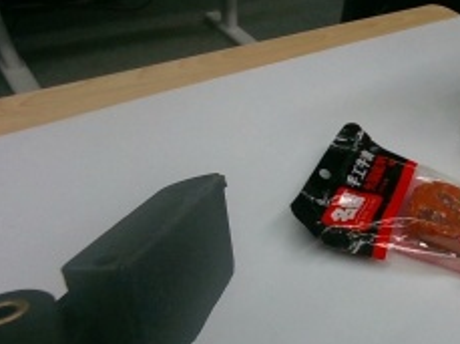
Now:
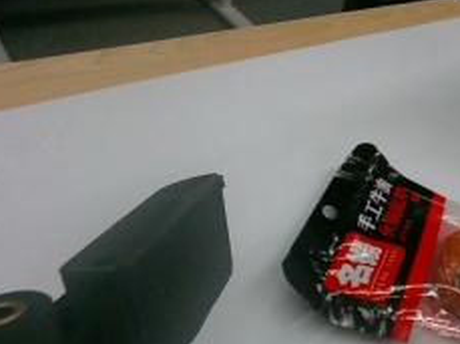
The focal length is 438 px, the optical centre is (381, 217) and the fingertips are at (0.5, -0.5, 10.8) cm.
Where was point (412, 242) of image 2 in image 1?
[388, 192]
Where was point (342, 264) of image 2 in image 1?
[334, 208]
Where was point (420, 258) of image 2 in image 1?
[394, 202]
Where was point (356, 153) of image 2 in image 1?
[344, 131]
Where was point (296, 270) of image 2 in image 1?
[301, 211]
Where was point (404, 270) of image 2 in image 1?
[381, 211]
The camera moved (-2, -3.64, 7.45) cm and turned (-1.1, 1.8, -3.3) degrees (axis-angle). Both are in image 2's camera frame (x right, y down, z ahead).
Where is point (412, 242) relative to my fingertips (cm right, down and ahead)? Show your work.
Same point in image 1: (388, 192)
Lens distortion: small
Without the rotation = (388, 192) rotated by (1.1, -1.8, 3.3) degrees = (376, 184)
Parallax in y = 184 - 242 = -58 px
Pixels from centre = 184 - 217 = -33 px
Depth = (focal length * move down - pixels from centre * move ahead) / parallax = (438 * (-3.64) - (-33) * 7.45) / (-58) = (-1594.32 - (-245.85)) / (-58) = -1348.47 / (-58) = 23.2 cm
Right of the camera = (x - centre x) * depth / focal length = (412 - 381) * 23.2 / 438 = 1.6 cm
Down from the camera = (y - centre y) * depth / focal length = (242 - 217) * 23.2 / 438 = 1.3 cm
From the fingertips = (right, down, depth) - fingertips = (1.6, 1.3, 23.2) - (0.5, -0.5, 10.8) = (1.1, 1.8, 12.4) cm
If I closed now, would that point be between the fingertips? no
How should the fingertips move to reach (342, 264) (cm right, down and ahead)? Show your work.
Same point in image 1: (334, 208)
Lens distortion: small
Without the rotation = (334, 208) rotated by (1.1, -1.8, 3.3) degrees = (321, 196)
Parallax in y = 196 - 264 = -68 px
Pixels from centre = 196 - 217 = -21 px
Depth = (focal length * move down - pixels from centre * move ahead) / parallax = (438 * (-3.64) - (-21) * 7.45) / (-68) = (-1594.32 - (-156.45)) / (-68) = -1437.87 / (-68) = 21.1 cm
Right of the camera = (x - centre x) * depth / focal length = (342 - 381) * 21.1 / 438 = -1.9 cm
Down from the camera = (y - centre y) * depth / focal length = (264 - 217) * 21.1 / 438 = 2.3 cm
From the fingertips = (right, down, depth) - fingertips = (-1.9, 2.3, 21.1) - (0.5, -0.5, 10.8) = (-2.4, 2.8, 10.3) cm
If I closed now, would that point be between the fingertips? no
